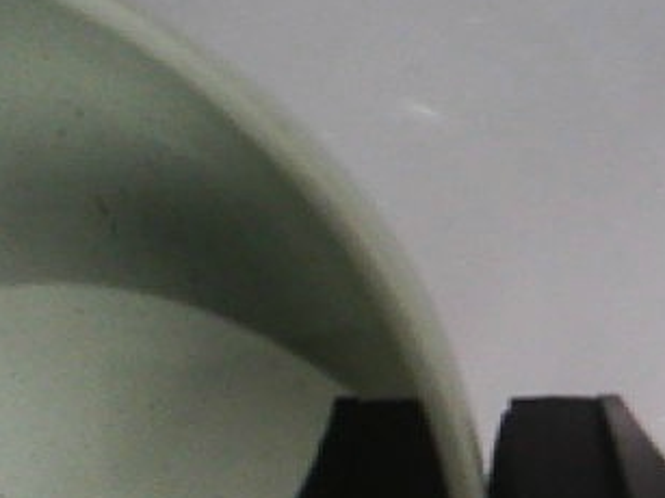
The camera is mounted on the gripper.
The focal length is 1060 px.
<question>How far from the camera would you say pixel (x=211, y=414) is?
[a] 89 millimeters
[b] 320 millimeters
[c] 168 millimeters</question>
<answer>c</answer>
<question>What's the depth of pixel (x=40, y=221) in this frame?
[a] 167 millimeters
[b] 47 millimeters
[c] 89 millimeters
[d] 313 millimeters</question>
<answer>a</answer>
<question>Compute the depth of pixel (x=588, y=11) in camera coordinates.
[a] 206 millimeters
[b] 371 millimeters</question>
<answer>a</answer>
